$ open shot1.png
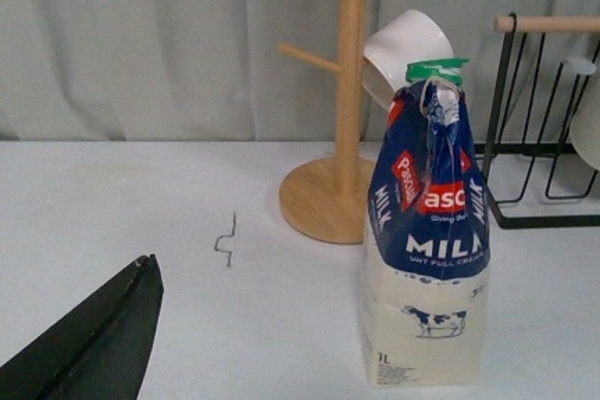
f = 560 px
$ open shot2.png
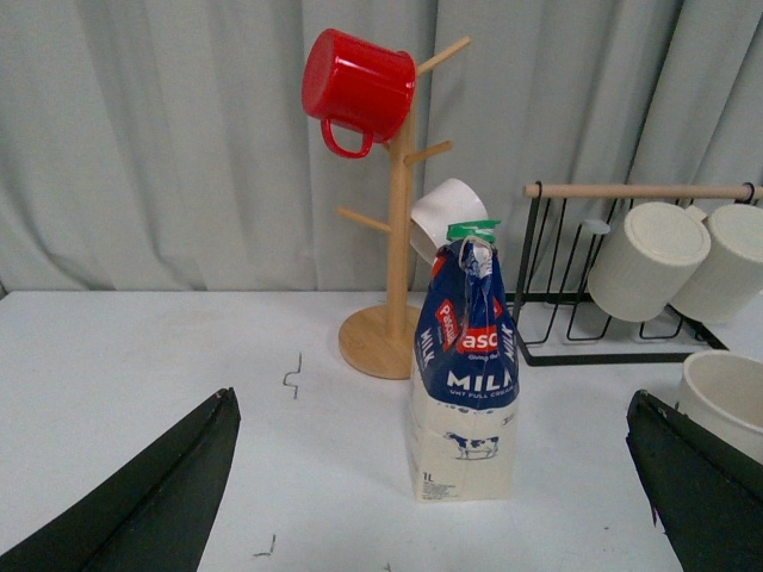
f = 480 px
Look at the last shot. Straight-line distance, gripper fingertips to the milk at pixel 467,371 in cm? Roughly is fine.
around 20cm

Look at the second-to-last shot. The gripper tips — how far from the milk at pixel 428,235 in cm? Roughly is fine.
around 20cm

